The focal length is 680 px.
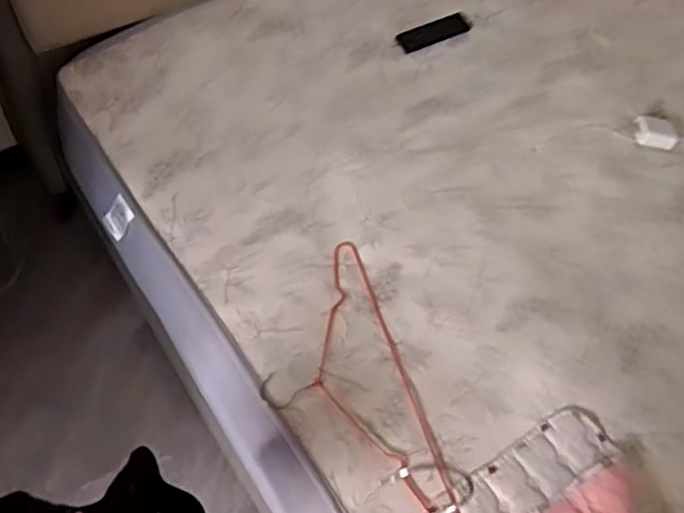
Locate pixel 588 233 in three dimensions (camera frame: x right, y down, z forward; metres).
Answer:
(0.367, -0.036, 1.073)

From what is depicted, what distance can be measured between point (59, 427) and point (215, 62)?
2.431 ft

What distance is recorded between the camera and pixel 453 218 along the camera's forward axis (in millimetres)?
1056

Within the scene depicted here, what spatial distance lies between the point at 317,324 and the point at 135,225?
301mm

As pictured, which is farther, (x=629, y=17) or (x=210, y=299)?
(x=629, y=17)

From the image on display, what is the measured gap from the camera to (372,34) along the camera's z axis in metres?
1.159

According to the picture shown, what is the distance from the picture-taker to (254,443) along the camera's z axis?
0.905 m

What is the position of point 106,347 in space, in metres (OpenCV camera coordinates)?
(-0.457, 0.176, 1.294)

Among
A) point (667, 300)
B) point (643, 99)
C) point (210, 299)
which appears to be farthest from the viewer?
point (643, 99)

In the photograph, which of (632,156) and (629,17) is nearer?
(632,156)

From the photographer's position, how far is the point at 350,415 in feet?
2.941

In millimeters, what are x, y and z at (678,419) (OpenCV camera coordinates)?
(434, 209, 961)

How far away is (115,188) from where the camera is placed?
0.986 meters

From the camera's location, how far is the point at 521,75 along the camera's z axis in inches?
46.16

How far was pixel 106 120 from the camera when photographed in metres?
1.019

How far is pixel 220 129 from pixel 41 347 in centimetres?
58.3

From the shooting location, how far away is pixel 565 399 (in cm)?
95.3

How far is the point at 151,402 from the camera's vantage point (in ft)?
4.235

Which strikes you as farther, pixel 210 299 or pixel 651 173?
pixel 651 173

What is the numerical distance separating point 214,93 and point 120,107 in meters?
0.152

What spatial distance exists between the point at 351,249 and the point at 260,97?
0.297 meters

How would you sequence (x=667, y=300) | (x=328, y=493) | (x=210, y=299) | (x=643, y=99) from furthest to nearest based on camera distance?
(x=643, y=99) > (x=667, y=300) > (x=210, y=299) > (x=328, y=493)

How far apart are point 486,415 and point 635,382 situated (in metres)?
0.213
